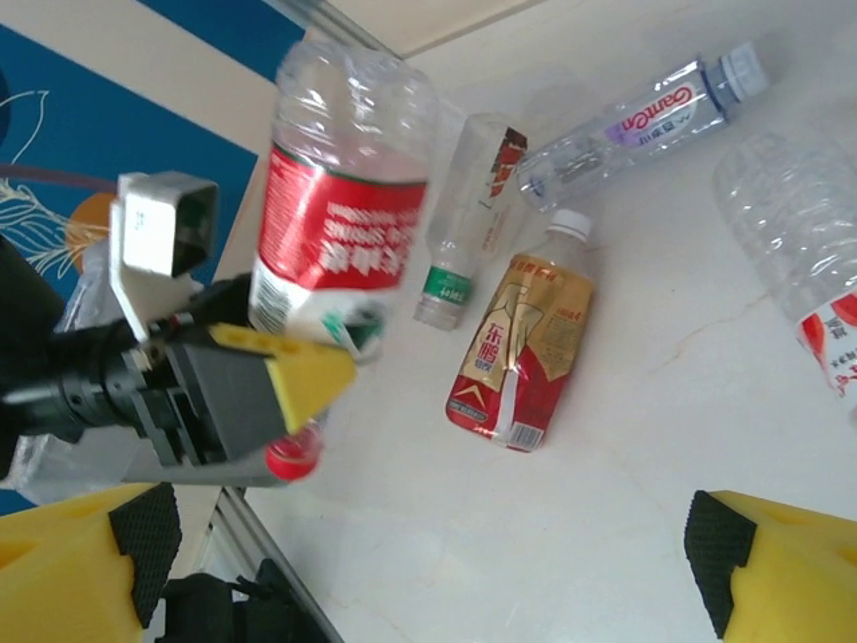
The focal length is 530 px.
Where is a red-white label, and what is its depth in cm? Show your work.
Pixel: (338, 231)
Edges: (264, 210), (409, 246)
Span in pixels = sqrt((409 - 264)**2 + (246 - 210)**2) = 149 px
Actual span ~ 6.2 cm
Distance from the camera = focal length * actual span / span in pixels = 530 * 6.2 / 149 = 22.1 cm
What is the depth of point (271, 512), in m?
0.70
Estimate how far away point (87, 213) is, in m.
0.67
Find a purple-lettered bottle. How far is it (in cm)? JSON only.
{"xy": [688, 103], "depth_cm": 34.0}
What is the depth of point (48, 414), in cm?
26.9
